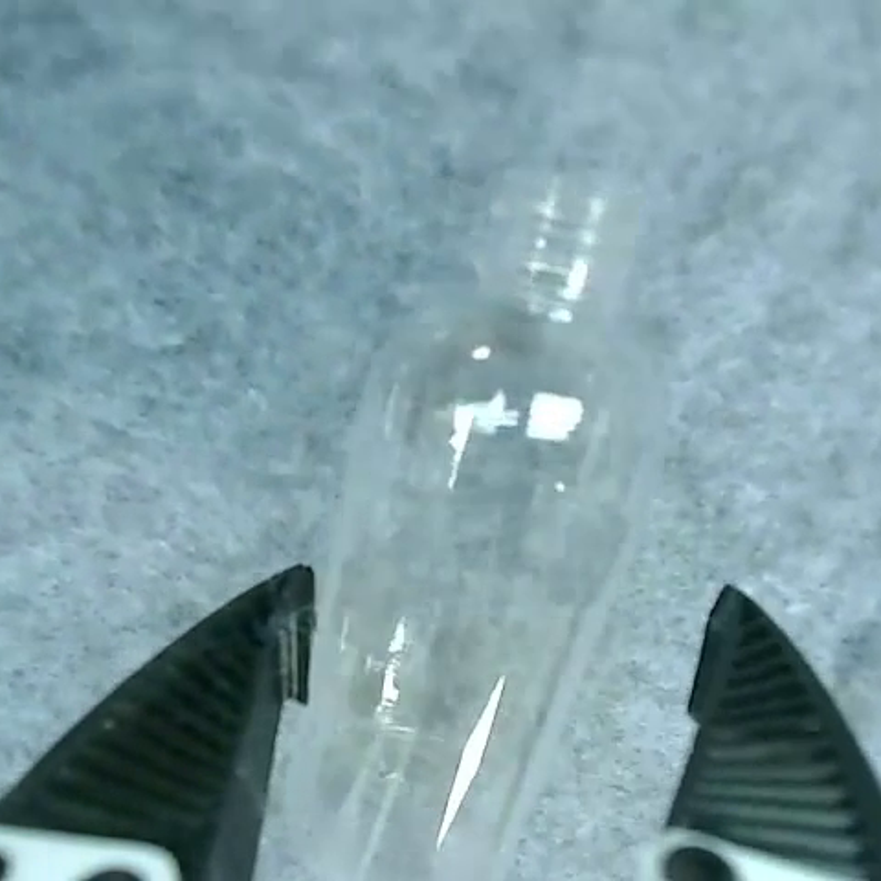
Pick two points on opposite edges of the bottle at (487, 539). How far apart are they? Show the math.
Real size ≈ 5.0 cm
Opposite edges: (339, 506), (618, 569)
Size in the image = √((618 - 339)² + (569 - 506)²) = 286 px
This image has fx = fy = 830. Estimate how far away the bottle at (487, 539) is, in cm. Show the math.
Depth = focal length × real size / size in the image = 830 × 5.0 / 286 = 14.5 cm
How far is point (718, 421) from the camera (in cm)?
13.3
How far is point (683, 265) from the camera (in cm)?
12.3
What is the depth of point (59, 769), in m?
0.082
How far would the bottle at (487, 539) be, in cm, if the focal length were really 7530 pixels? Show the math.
Depth = focal length × real size / size in the image = 7530 × 5.0 / 286 = 131.6 cm
